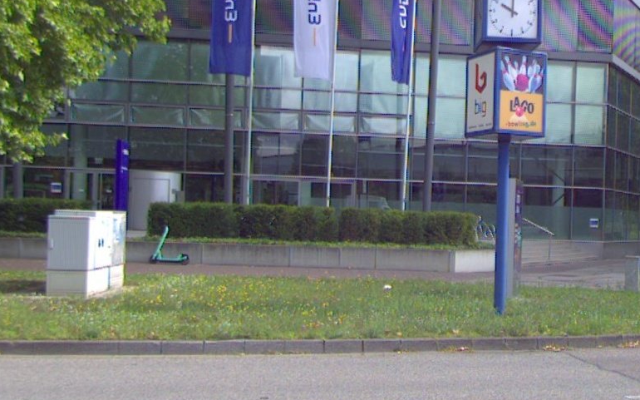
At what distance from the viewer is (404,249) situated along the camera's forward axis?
26.5m

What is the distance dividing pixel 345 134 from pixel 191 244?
14.3 meters

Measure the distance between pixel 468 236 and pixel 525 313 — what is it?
1194 cm

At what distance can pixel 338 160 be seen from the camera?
3897cm

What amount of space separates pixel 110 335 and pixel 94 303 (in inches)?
252

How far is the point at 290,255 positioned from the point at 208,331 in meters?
13.0

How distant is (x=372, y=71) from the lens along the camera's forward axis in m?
39.3

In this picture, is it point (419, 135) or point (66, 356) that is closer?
point (66, 356)

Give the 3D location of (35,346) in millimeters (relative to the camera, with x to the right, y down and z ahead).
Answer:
(-3647, 1825, 11080)

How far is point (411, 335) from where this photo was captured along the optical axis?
1173 cm

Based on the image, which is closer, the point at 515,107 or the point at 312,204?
the point at 515,107

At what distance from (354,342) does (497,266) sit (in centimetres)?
1602

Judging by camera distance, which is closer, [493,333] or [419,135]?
[493,333]

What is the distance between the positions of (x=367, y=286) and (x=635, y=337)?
10834mm

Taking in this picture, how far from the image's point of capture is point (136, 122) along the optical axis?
39.0m

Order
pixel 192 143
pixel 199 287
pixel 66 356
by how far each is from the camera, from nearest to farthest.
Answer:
pixel 66 356 → pixel 199 287 → pixel 192 143

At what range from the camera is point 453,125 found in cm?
3253

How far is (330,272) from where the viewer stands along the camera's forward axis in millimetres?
25501

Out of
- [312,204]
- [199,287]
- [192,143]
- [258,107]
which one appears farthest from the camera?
[192,143]

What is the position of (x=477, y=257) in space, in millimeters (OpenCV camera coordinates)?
(5169, 1803, 26271)

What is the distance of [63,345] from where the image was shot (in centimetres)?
1134

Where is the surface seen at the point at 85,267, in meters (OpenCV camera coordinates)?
(-6.96, 1.95, 25.52)

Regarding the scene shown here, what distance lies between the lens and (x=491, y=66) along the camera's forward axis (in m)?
38.9
